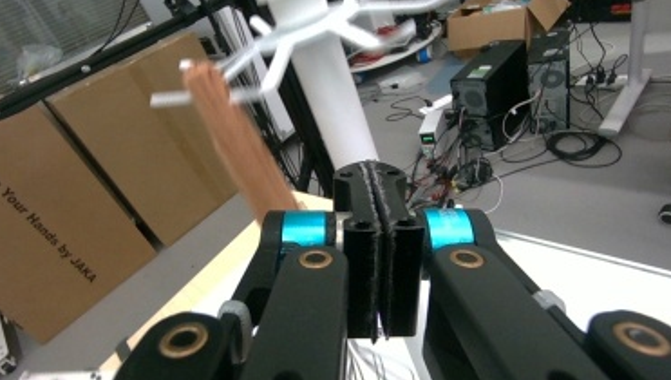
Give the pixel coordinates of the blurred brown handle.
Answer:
(237, 145)

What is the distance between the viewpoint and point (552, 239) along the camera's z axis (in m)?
1.295

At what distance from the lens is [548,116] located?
1.673m

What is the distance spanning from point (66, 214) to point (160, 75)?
77.2cm

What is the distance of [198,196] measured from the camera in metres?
2.135

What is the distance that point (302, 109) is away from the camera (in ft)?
5.076

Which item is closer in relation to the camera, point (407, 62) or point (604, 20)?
point (604, 20)

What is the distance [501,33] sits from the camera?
2.338 metres

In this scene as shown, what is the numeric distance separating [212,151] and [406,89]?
1.309m

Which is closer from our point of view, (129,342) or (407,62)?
(129,342)

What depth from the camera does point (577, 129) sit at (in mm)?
1636

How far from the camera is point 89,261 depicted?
1.841 m

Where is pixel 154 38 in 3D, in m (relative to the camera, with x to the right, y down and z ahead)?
(-0.569, -0.476, 1.204)

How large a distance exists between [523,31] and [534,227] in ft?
4.677

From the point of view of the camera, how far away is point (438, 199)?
1627 mm

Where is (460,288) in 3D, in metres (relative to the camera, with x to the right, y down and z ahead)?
(0.020, 0.016, 0.064)

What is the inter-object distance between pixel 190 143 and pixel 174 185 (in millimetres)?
233

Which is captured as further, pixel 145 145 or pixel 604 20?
pixel 604 20
